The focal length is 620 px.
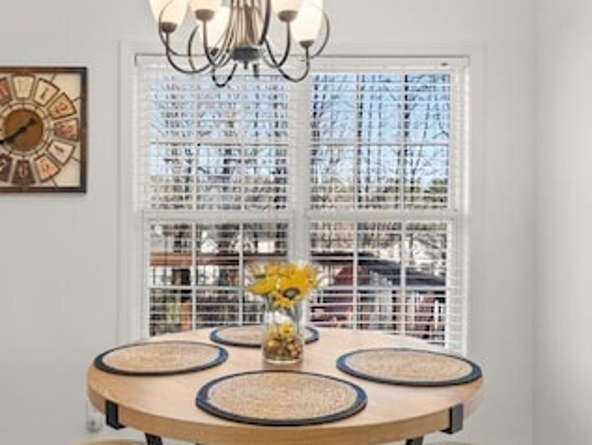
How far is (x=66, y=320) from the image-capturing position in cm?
285

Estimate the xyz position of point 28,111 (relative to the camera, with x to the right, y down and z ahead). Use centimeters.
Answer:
(-125, -52, 282)

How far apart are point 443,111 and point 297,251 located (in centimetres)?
98

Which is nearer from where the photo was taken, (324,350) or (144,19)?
(324,350)

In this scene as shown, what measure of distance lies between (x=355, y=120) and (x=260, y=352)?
55.3 inches

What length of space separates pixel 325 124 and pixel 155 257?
105 centimetres

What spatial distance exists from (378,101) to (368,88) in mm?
78

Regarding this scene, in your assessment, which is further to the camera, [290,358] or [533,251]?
[533,251]

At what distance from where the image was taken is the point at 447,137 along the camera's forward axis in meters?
3.08

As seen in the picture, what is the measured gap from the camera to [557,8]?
9.27 ft

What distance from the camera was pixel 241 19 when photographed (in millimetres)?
1818

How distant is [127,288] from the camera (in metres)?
2.88

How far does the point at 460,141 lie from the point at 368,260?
728mm

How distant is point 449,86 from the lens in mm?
3081

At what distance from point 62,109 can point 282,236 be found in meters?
1.20

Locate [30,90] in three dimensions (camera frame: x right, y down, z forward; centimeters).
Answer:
(-124, -62, 282)

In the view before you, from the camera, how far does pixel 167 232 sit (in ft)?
9.75

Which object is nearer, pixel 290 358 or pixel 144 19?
pixel 290 358

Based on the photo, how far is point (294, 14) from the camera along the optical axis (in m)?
1.74

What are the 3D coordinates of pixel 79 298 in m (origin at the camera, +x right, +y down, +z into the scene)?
(-1.03, 0.36, 2.85)

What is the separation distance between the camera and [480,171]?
3.01 meters
